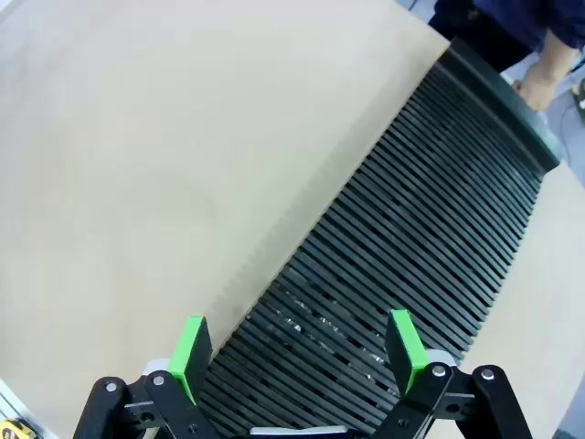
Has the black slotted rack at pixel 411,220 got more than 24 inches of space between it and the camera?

No

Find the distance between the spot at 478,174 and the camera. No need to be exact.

11 inches

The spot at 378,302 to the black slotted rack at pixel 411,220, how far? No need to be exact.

3 inches

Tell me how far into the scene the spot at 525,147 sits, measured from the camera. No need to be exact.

11 inches

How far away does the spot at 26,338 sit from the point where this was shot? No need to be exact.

8 inches

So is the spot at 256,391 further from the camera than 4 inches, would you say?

Yes

